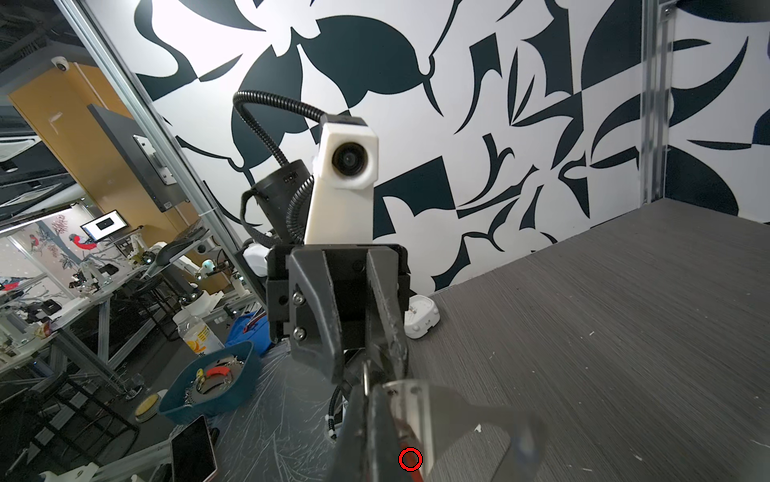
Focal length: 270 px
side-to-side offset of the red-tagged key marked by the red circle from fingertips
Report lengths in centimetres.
right 1.1

